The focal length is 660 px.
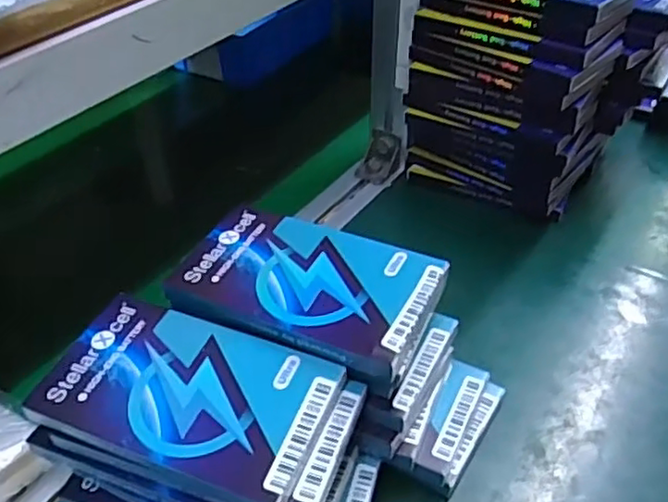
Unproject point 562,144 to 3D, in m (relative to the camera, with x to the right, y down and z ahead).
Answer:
(0.169, -0.079, 0.483)

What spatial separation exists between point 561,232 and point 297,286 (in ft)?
0.950

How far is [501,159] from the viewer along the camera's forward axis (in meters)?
0.522

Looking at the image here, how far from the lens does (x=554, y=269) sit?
50.7 centimetres

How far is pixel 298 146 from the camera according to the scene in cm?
76.7

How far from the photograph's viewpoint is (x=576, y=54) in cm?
43.7

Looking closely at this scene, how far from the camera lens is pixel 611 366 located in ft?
1.399

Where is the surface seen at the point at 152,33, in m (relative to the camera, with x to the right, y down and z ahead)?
(-0.097, -0.115, 0.349)

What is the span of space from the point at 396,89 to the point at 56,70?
303 millimetres

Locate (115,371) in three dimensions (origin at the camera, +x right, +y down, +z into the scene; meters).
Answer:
(-0.106, 0.058, 0.317)

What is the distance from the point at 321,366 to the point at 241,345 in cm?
4.3

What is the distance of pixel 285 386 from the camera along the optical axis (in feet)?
1.013

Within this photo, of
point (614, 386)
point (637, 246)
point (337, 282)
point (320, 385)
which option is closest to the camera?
point (320, 385)

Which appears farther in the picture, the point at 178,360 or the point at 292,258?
the point at 292,258

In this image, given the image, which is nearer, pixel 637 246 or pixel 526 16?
pixel 526 16

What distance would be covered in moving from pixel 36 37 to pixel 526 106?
0.328 metres

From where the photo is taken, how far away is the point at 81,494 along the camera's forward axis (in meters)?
0.331

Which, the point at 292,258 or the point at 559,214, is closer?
the point at 292,258

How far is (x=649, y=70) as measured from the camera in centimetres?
50.5

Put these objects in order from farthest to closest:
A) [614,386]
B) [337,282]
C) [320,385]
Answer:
1. [614,386]
2. [337,282]
3. [320,385]

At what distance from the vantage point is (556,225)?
1.786 ft

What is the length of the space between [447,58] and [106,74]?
10.37 inches

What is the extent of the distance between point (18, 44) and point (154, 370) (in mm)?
162
